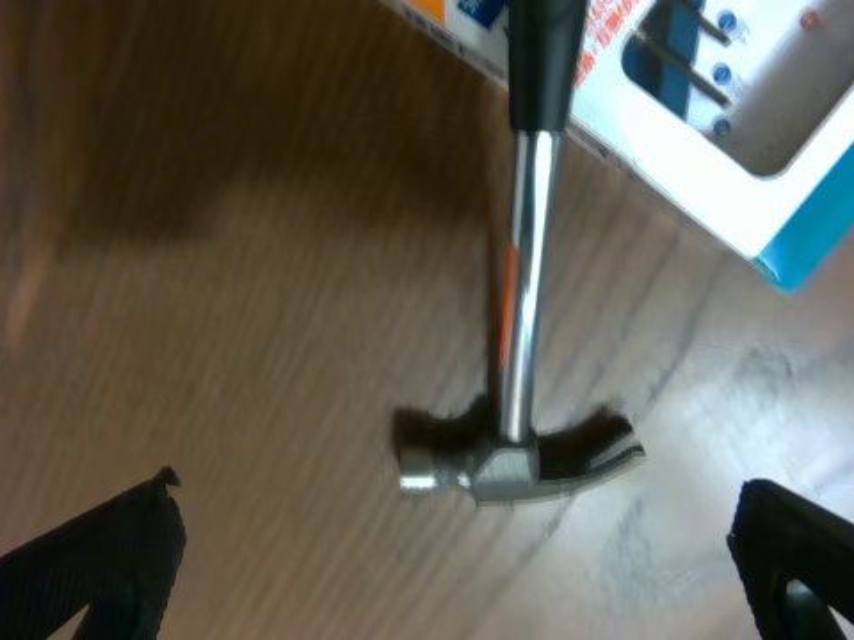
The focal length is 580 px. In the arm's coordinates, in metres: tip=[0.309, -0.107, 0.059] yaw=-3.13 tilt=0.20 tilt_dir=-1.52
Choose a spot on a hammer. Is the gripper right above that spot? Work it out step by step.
Hammer: at (479, 452)
Where the gripper would land: (455, 382)
Offset right in the image ≈ 0.007 m
Offset up in the image ≈ -0.019 m
Image right, in the arm's axes = (cos(yaw), sin(yaw)) = (cos(-3.13), sin(-3.13)) = (-1.000, -0.012)
Image up, in the arm's axes = (-sin(yaw), cos(yaw)) = (0.012, -1.000)
Move = offset right × image right + offset up × image up = 0.007 × (-1.000, -0.012) + (-0.019) × (0.012, -1.000) = (-0.007, 0.019) m
New position = tip + move = (0.309, -0.107) + (-0.007, 0.019) = (0.302, -0.088) m
Distance to move = √((-0.007)² + 0.019²) = 0.02025 m
Lined up (within 0.02 m)? 0.02025 ≥ 0.02, so no
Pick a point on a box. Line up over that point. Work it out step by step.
Box: at (764, 104)
Where the gripper would land: (455, 382)
Offset right in the image ≈ 0.071 m
Offset up in the image ≈ 0.073 m
Image right, in the arm's axes = (cos(yaw), sin(yaw)) = (cos(-3.13), sin(-3.13)) = (-1.000, -0.012)
Image up, in the arm's axes = (-sin(yaw), cos(yaw)) = (0.012, -1.000)
Move = offset right × image right + offset up × image up = 0.071 × (-1.000, -0.012) + 0.073 × (0.012, -1.000) = (-0.070, -0.074) m
New position = tip + move = (0.309, -0.107) + (-0.070, -0.074) = (0.239, -0.181) m
Distance to move = √((-0.070)² + (-0.074)²) = 0.102 m
Lined up already (within 0.02 m)? 0.102 ≥ 0.02, so no
